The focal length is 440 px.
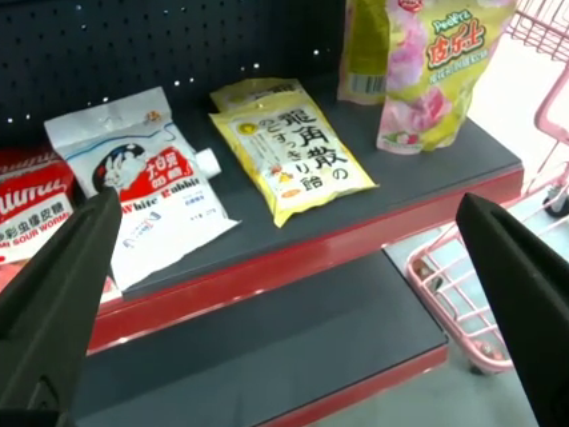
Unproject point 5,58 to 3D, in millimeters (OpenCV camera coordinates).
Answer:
(-314, -175, 476)

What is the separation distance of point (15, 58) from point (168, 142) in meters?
0.20

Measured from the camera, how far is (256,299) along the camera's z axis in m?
0.85

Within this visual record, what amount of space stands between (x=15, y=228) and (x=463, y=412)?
2.750 ft

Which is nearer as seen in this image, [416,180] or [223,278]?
[223,278]

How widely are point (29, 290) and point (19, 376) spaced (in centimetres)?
2.3

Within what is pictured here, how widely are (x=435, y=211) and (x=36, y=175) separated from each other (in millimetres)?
448

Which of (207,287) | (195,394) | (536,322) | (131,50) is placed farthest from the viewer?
(195,394)

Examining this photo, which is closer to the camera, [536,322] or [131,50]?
[536,322]

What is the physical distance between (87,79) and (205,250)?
278 mm

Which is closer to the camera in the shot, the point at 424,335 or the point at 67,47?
the point at 67,47

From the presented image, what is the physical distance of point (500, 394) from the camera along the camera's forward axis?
885 mm

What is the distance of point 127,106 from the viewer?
0.50m

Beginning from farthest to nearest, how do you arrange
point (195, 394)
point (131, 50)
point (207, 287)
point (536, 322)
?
1. point (195, 394)
2. point (131, 50)
3. point (207, 287)
4. point (536, 322)

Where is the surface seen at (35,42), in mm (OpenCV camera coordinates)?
(-281, -193, 479)

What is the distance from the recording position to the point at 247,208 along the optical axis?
0.48 meters

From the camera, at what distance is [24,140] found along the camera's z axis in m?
0.54

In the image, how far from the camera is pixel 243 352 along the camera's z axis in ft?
2.56

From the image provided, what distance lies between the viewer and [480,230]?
11.8 centimetres

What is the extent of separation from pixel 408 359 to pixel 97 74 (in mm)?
689

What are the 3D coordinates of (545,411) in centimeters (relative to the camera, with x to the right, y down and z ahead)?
(5.3, 4.0, 9.1)

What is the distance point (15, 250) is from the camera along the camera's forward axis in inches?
15.41

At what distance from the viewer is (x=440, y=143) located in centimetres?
57.7
